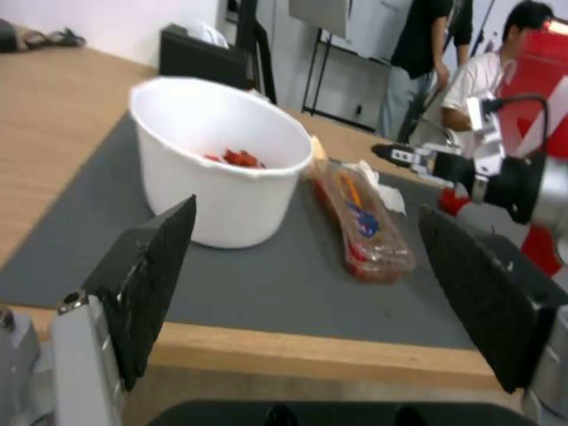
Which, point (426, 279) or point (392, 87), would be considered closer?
point (426, 279)

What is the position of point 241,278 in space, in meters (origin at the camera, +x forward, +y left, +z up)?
(0.319, 0.048, -0.055)

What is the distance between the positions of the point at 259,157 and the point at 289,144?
0.06 metres

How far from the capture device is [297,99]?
3004 millimetres

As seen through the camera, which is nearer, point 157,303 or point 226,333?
point 157,303

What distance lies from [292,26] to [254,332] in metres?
2.83

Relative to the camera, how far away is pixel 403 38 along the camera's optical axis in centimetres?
226.8

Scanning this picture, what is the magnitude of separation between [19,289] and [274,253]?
0.808ft

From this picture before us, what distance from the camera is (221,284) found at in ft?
1.00

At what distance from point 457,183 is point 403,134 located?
84.64 inches

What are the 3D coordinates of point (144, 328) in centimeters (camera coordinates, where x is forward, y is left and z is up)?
(8.7, 4.3, -2.6)

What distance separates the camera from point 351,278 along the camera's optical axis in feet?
1.22

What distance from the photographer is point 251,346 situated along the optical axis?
26.7 cm

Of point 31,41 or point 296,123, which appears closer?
point 296,123

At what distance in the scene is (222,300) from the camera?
0.29m

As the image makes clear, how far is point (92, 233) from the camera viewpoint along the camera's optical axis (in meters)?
0.30

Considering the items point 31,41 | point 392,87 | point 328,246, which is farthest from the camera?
point 392,87

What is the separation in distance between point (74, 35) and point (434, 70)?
233.8cm

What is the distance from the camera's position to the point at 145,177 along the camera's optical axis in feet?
1.10

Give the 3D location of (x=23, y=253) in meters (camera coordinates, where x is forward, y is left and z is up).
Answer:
(0.265, 0.243, -0.028)

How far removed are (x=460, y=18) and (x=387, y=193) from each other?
221.6 cm

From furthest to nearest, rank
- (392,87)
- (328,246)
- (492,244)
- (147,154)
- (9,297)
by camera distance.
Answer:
(392,87) → (328,246) → (147,154) → (9,297) → (492,244)

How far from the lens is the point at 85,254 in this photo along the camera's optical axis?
0.28 meters
